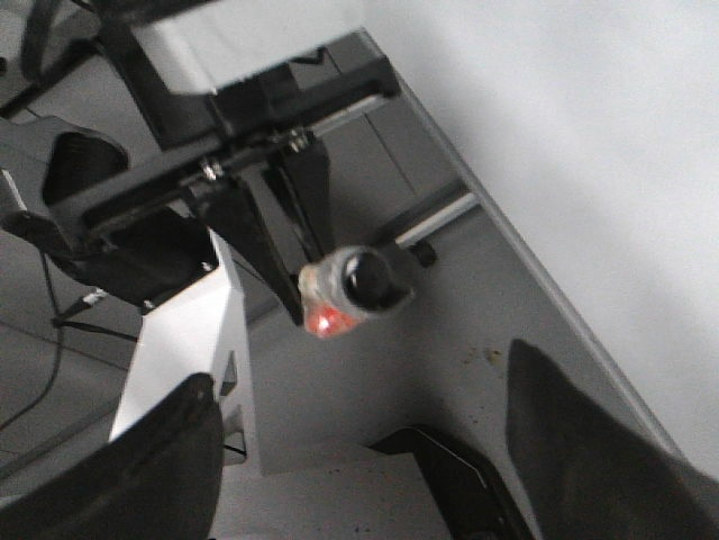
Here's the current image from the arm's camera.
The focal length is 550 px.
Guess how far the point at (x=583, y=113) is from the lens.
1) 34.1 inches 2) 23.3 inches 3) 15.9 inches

3

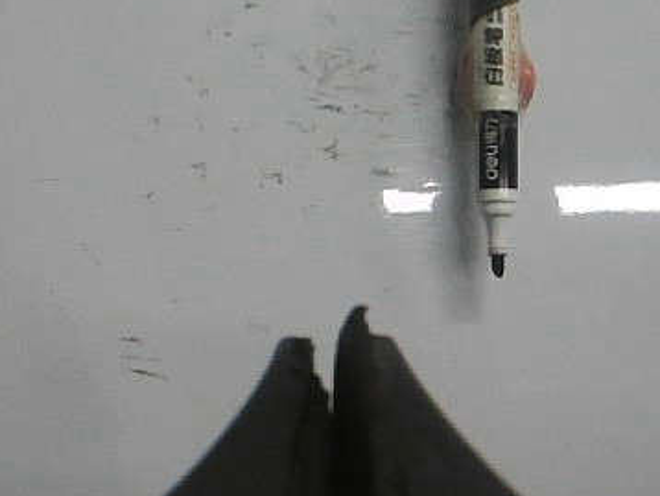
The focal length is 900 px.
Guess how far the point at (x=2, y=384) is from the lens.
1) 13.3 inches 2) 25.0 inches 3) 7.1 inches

1

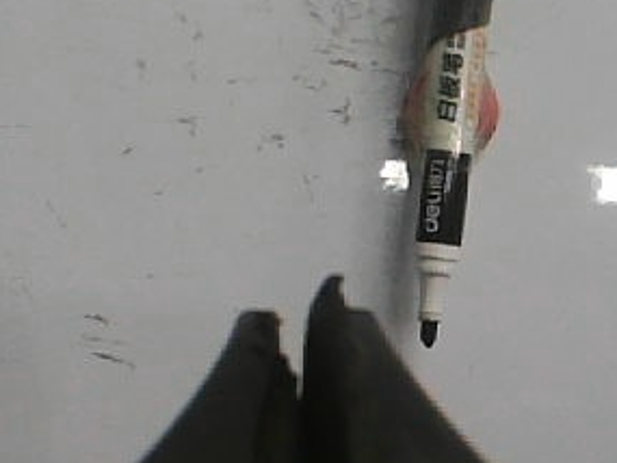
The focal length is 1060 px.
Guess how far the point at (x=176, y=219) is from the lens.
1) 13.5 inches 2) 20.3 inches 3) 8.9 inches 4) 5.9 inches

1

